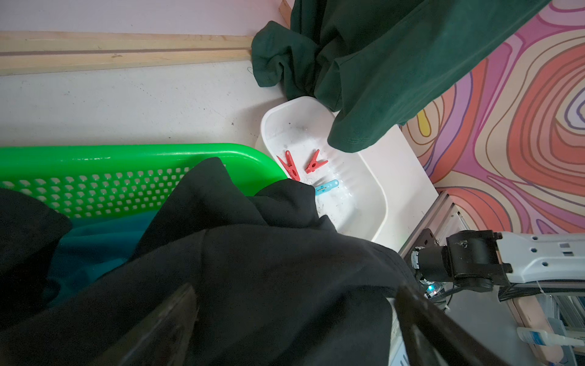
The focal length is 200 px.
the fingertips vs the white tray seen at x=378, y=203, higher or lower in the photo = lower
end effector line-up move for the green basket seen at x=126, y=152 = 0.136 m to the left / 0.032 m up
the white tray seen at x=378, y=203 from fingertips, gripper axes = 0.155 m to the right / 0.117 m down / 0.254 m forward
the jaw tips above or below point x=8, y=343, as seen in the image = above
